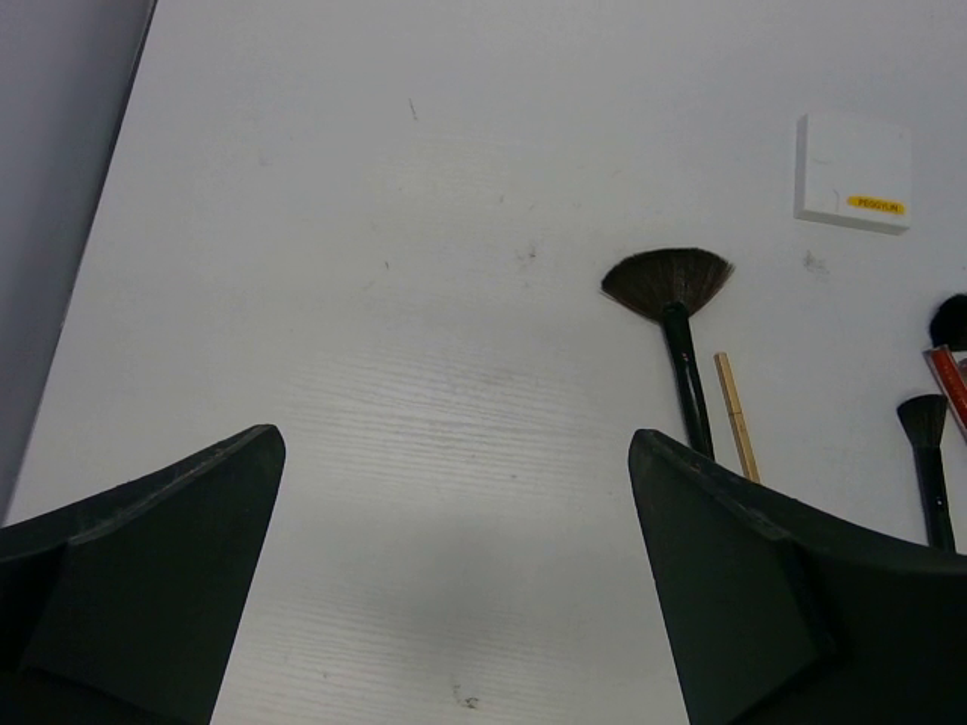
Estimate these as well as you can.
### To get my fingers lined up with the fan brush at pixel [673, 323], which way and how far do I move sideways?
right by 12.8 centimeters

### To get my fingers lined up with the tan pencil at pixel [736, 416], which way and how far do I move sideways?
right by 16.7 centimeters

### What is the forward (approach-axis) distance from the jaw tips to the fan brush at pixel [673, 323]?
~17.9 centimeters

### If the hand keeps moving straight where it points, how far until the fingertips are level with the tan pencil at pixel [736, 416]?
~13.2 centimeters

